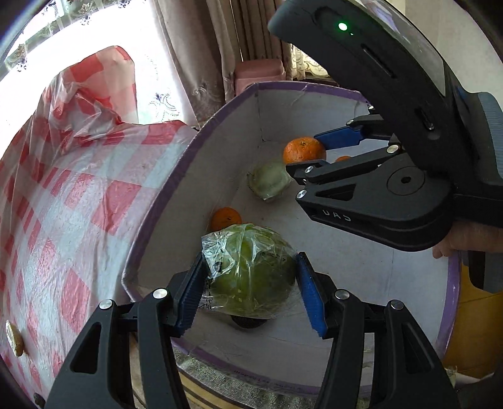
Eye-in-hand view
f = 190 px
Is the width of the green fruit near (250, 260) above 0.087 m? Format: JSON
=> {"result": false}
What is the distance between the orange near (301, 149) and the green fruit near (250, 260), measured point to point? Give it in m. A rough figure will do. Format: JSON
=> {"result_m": 0.11}
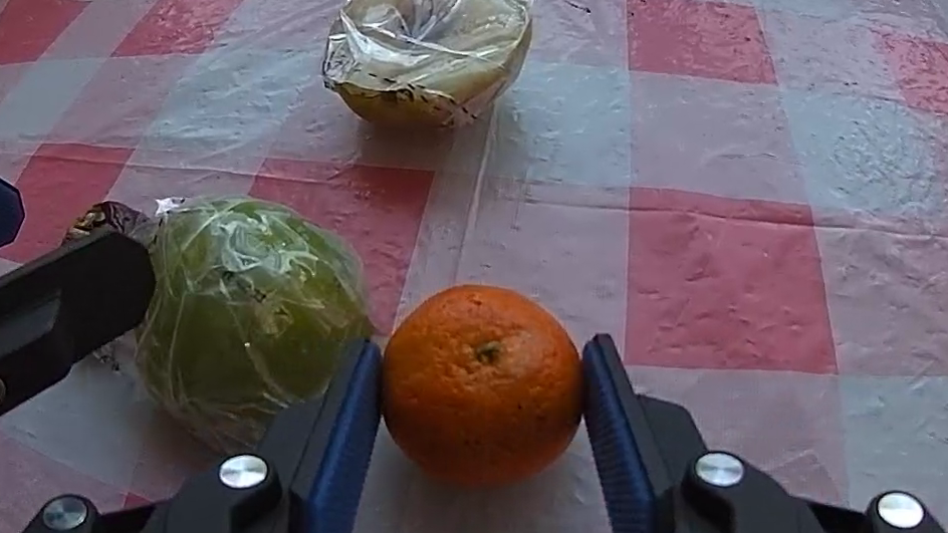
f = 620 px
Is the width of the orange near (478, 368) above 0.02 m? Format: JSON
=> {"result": true}
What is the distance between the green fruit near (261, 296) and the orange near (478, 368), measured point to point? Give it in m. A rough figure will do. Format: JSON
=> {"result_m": 0.05}
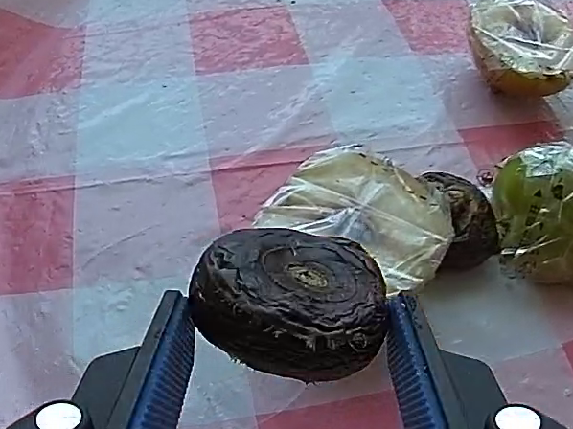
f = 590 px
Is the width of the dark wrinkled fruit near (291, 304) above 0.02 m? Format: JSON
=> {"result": true}
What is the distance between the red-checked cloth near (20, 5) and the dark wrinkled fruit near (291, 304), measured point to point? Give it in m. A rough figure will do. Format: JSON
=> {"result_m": 0.26}
